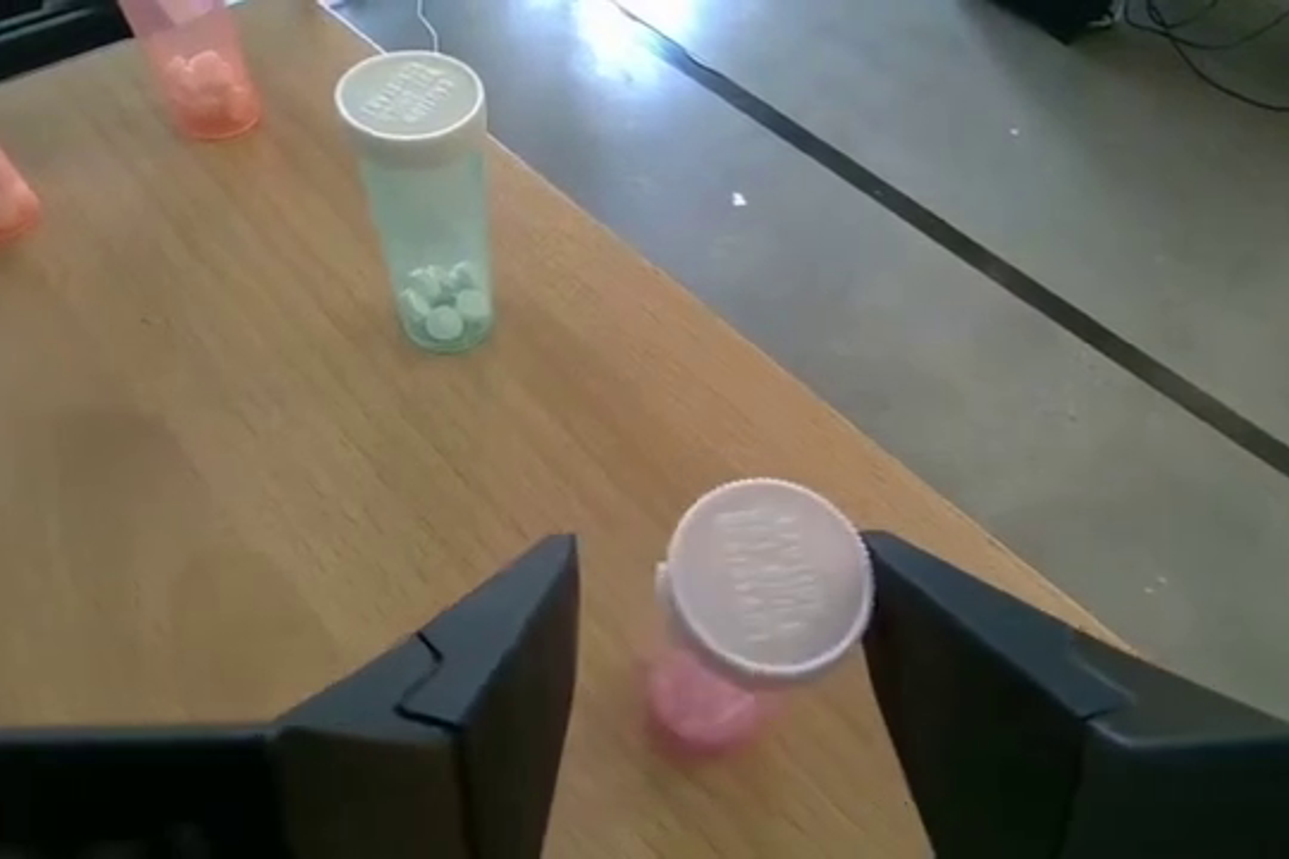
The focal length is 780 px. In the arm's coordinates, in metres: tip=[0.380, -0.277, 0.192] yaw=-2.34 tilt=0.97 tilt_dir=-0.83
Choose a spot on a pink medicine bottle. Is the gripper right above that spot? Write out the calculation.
Pink medicine bottle: at (757, 619)
Going straight down, the gripper lands at: (729, 561)
Gap right in the image ≈ 0.001 m
Gap up in the image ≈ -0.013 m
Image right, in the arm's axes = (cos(yaw), sin(yaw)) = (cos(-2.34), sin(-2.34)) = (-0.696, -0.718)
Image up, in the arm's axes = (-sin(yaw), cos(yaw)) = (0.718, -0.696)
Move = gap right * image right + gap up * image up = 0.001 * (-0.696, -0.718) + (-0.013) * (0.718, -0.696) = (-0.010, 0.008) m
Target = tip + move = (0.380, -0.277) + (-0.010, 0.008) = (0.370, -0.269) m
Distance to move = sqrt((-0.010)^2 + 0.008^2) = 0.013 m
Lined up (within 0.02 m)? 0.013 < 0.02, so yes
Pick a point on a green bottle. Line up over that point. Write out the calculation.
Green bottle: at (421, 201)
Going straight down, the gripper lands at: (729, 561)
Gap right in the image ≈ -0.055 m
Gap up in the image ≈ 0.072 m
Image right, in the arm's axes = (cos(yaw), sin(yaw)) = (cos(-2.34), sin(-2.34)) = (-0.696, -0.718)
Image up, in the arm's axes = (-sin(yaw), cos(yaw)) = (0.718, -0.696)
Move = gap right * image right + gap up * image up = -0.055 * (-0.696, -0.718) + 0.072 * (0.718, -0.696) = (0.090, -0.011) m
Target = tip + move = (0.380, -0.277) + (0.090, -0.011) = (0.470, -0.288) m
Distance to move = sqrt(0.090^2 + (-0.011)^2) = 0.091 m
Lined up already (within 0.02 m)? 0.091 >= 0.02, so no
